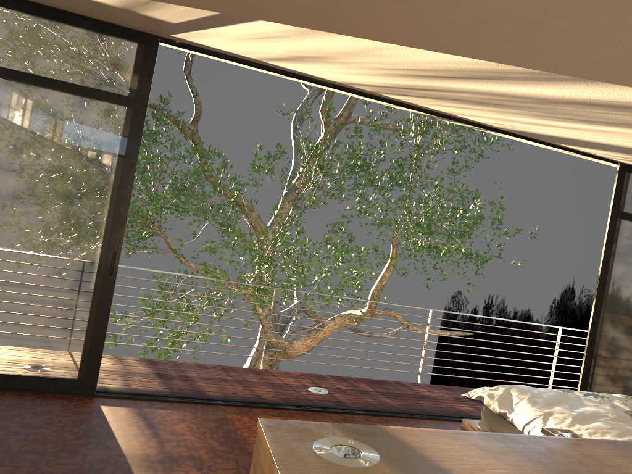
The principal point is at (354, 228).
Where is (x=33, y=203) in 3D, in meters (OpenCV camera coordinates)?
(-2.08, -0.17, 3.54)

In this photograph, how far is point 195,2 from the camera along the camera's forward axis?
232 cm

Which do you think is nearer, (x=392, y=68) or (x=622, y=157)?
(x=392, y=68)

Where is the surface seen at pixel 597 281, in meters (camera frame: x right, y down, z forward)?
(2.24, 0.48, 5.01)

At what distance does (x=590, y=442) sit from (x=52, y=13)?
3.83 meters

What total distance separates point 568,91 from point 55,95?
3122mm

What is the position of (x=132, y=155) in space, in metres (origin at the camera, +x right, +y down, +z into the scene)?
(-1.50, -0.50, 3.70)

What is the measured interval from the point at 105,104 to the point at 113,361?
2132 mm

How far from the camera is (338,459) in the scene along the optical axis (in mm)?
1079

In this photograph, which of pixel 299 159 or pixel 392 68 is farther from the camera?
pixel 299 159

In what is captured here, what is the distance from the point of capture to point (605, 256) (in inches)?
197

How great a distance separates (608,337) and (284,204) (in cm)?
935

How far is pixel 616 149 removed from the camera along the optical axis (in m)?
3.98

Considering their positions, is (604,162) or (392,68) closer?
(392,68)

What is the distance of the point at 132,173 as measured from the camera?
3.71 meters

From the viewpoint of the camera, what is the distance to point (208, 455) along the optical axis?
3.14 metres

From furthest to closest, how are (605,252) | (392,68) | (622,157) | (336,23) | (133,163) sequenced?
(605,252), (622,157), (133,163), (392,68), (336,23)

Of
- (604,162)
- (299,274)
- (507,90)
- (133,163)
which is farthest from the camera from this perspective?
(299,274)

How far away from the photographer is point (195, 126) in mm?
11509

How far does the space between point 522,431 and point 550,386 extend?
3203 millimetres

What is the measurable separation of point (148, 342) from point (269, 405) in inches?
168

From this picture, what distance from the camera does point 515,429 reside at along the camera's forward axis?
3.40m

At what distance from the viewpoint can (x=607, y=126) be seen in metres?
2.98
